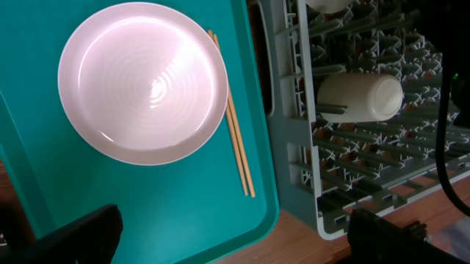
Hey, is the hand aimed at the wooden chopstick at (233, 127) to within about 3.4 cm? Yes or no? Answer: No
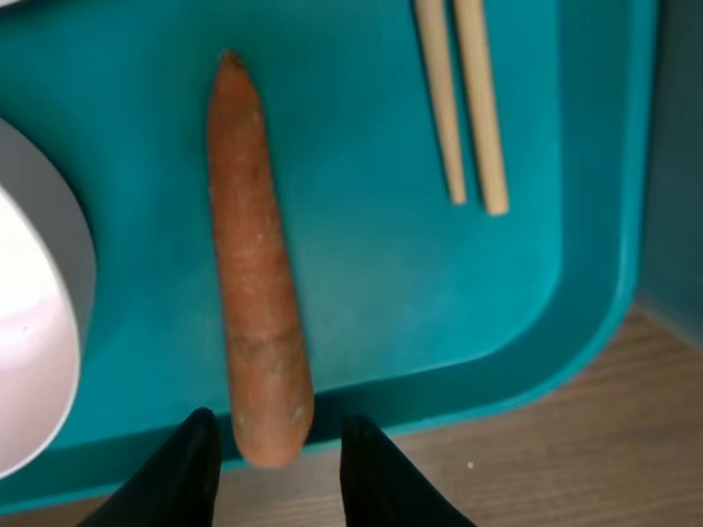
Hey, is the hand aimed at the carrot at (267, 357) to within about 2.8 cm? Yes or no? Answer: Yes
